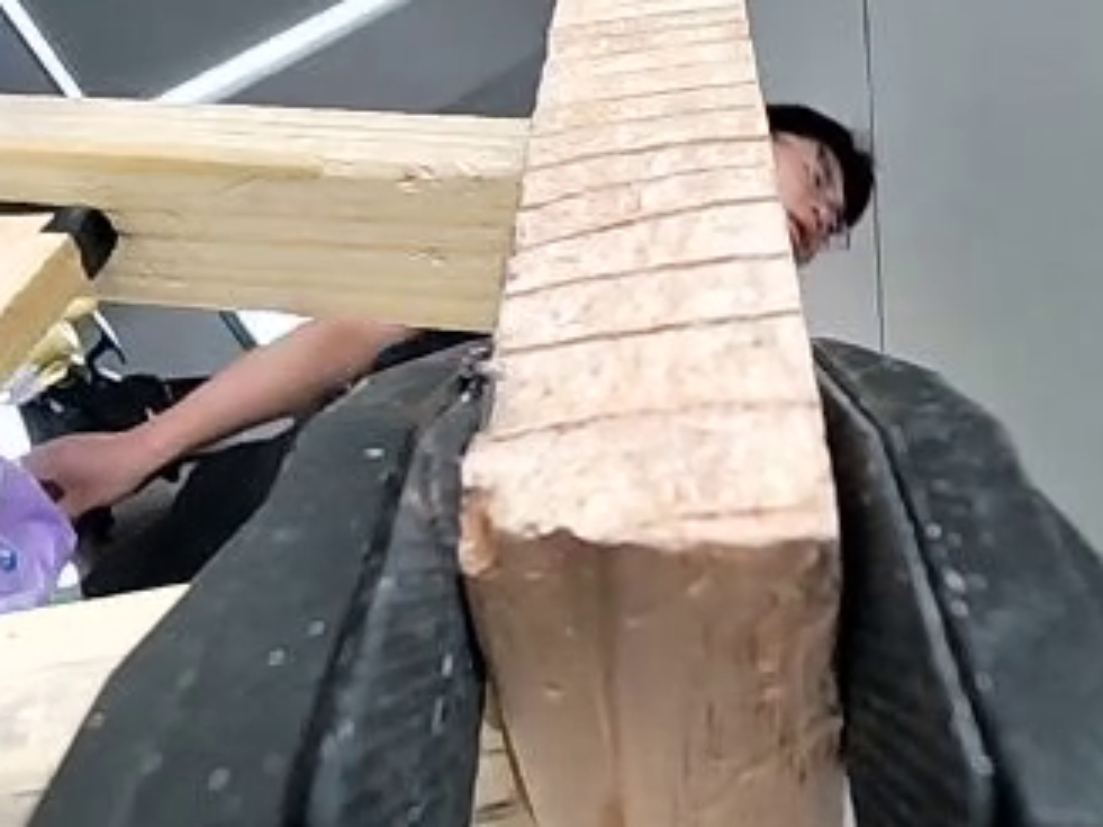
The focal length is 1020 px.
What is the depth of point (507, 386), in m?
0.08
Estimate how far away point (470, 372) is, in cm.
8.7
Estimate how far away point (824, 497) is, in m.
0.07
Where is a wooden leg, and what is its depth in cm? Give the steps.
Pixel: (649, 555)
Edges: (465, 470), (826, 464)
Size in pixels = √((826 - 465)² + (470 - 464)²) = 361 px
Real size ≈ 2.6 cm
Depth = focal length · real size / size in pixels = 1020 · 2.6 / 361 = 7.3 cm
